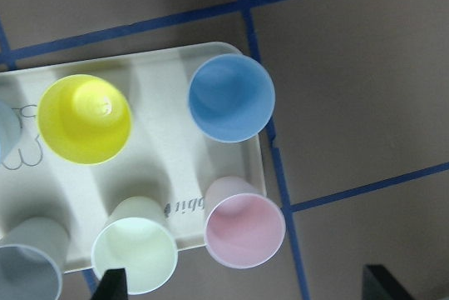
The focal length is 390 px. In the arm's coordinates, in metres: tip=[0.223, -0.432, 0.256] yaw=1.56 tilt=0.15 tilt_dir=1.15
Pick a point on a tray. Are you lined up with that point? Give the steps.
Tray: at (169, 162)
Going straight down, the gripper lands at: (191, 148)
Error right in the picture ≈ -0.025 m
Error up in the picture ≈ -0.013 m
Picture right, in the arm's axes = (cos(yaw), sin(yaw)) = (cos(1.56), sin(1.56)) = (0.011, 1.000)
Picture up, in the arm's axes = (-sin(yaw), cos(yaw)) = (-1.000, 0.011)
Move = error right * picture right + error up * picture up = -0.025 * (0.011, 1.000) + (-0.013) * (-1.000, 0.011) = (0.013, -0.025) m
New position = tip + move = (0.223, -0.432) + (0.013, -0.025) = (0.236, -0.457) m
Length of the move = sqrt(0.013^2 + (-0.025)^2) = 0.028 m
Lined up (within 0.02 m)? 0.028 >= 0.02, so no
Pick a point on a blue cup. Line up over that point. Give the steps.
Blue cup: at (231, 92)
Going straight down, the gripper lands at: (191, 148)
Error right in the picture ≈ 0.040 m
Error up in the picture ≈ 0.059 m
Picture right, in the arm's axes = (cos(yaw), sin(yaw)) = (cos(1.56), sin(1.56)) = (0.011, 1.000)
Picture up, in the arm's axes = (-sin(yaw), cos(yaw)) = (-1.000, 0.011)
Move = error right * picture right + error up * picture up = 0.040 * (0.011, 1.000) + 0.059 * (-1.000, 0.011) = (-0.059, 0.041) m
New position = tip + move = (0.223, -0.432) + (-0.059, 0.041) = (0.164, -0.391) m
Length of the move = sqrt((-0.059)^2 + 0.041^2) = 0.072 m
Lined up to begin with (within 0.02 m)? 0.072 >= 0.02, so no
